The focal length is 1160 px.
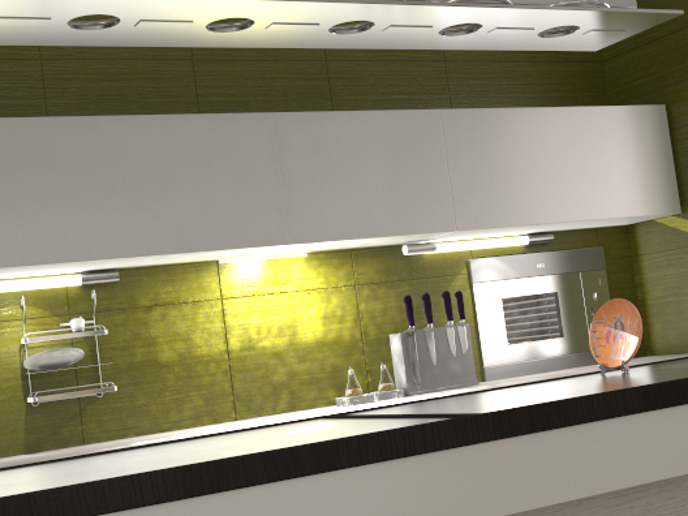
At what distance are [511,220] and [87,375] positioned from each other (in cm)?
156

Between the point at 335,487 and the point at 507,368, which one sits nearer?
the point at 335,487

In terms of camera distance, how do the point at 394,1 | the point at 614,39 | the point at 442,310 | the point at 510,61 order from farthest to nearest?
the point at 510,61 > the point at 442,310 > the point at 614,39 > the point at 394,1

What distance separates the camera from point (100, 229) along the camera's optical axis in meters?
3.40

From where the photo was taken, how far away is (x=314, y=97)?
4.18 m

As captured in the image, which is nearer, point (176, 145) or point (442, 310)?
point (176, 145)

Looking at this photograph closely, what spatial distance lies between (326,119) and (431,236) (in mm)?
599

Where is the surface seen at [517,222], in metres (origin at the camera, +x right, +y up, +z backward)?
(0.62, 0.13, -4.12)

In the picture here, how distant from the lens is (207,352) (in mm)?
3868

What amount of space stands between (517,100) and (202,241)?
1.66 m

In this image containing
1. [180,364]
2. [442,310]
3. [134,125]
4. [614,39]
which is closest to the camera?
[614,39]

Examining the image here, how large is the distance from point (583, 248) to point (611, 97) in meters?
0.67

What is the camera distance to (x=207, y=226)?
11.7 ft

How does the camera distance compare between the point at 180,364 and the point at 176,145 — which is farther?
the point at 180,364

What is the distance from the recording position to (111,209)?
3428mm

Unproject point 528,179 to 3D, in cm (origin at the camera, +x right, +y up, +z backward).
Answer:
(67, 28, -417)

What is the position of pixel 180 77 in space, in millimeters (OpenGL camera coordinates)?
(-558, 616, -3944)

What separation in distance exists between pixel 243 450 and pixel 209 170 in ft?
5.34

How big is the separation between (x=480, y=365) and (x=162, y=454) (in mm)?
2285

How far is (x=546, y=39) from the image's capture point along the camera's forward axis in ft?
9.49

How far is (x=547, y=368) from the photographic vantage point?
4.50 m

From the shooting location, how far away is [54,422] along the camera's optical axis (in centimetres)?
360

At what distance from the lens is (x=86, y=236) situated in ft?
11.1
